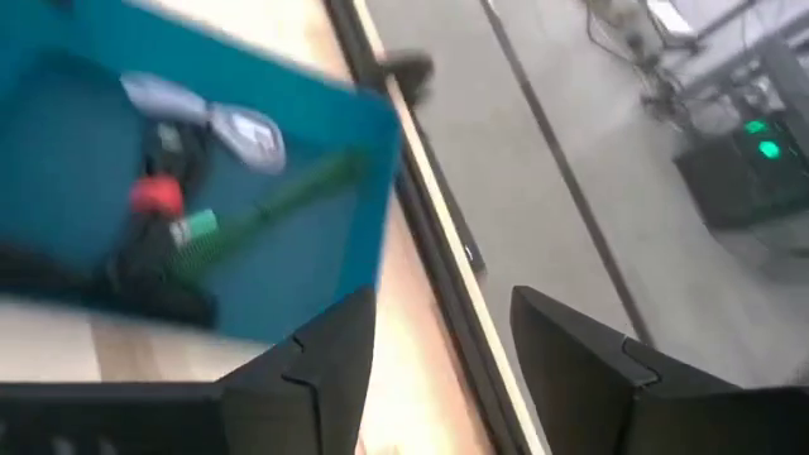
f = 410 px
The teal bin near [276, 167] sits 24.4 cm from the gripper's fingertips.
